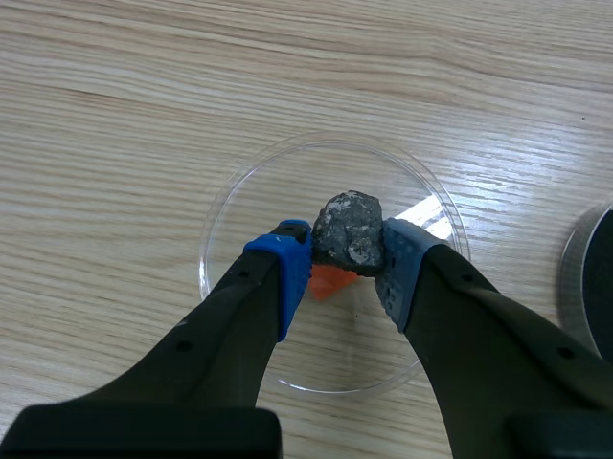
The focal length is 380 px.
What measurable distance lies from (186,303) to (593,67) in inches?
7.41

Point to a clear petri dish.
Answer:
(240, 205)

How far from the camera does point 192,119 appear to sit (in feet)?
0.50

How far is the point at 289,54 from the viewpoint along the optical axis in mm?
158

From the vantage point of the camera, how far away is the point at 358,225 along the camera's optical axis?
13.4cm

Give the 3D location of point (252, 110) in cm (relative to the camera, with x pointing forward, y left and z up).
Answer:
(15.3, 2.3, 5.1)

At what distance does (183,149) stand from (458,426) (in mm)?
134

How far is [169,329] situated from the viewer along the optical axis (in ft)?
0.44

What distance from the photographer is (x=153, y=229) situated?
0.469 ft

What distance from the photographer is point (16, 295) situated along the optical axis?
138mm

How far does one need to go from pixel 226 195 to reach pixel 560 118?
137 millimetres

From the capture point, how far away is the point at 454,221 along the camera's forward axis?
0.14 metres

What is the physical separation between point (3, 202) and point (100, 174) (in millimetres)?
39

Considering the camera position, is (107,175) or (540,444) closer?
(540,444)

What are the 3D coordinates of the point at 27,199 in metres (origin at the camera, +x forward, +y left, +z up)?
(0.147, 0.111, 0.015)

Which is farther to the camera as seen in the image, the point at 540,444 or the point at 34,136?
the point at 34,136

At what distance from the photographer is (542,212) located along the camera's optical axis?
0.14m
